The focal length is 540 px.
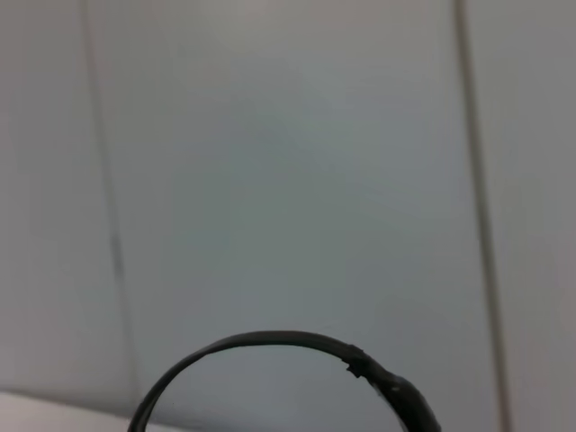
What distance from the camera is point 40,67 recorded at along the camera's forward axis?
0.622 metres

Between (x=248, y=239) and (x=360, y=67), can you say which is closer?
(x=360, y=67)

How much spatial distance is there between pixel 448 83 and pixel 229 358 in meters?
0.329

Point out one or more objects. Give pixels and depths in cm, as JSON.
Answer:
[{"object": "pale wall", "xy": [288, 162], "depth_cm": 48.1}]

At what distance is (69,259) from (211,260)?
205mm

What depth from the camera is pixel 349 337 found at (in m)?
0.470

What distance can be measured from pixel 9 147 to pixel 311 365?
1.481 feet

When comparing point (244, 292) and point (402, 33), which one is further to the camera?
point (244, 292)

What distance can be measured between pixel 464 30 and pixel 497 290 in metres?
0.188

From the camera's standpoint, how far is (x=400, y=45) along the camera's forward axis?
1.361 feet

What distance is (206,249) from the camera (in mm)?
542

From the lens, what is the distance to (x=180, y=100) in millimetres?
534

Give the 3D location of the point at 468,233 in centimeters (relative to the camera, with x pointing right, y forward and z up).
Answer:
(12.9, 40.6, -1.2)

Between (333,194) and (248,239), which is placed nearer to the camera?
(333,194)

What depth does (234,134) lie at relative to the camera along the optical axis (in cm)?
50.7

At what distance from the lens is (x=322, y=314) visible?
0.483 m

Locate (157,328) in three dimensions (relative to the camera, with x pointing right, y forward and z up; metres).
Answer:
(-0.146, 0.589, -0.119)

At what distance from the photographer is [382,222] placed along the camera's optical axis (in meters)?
0.442
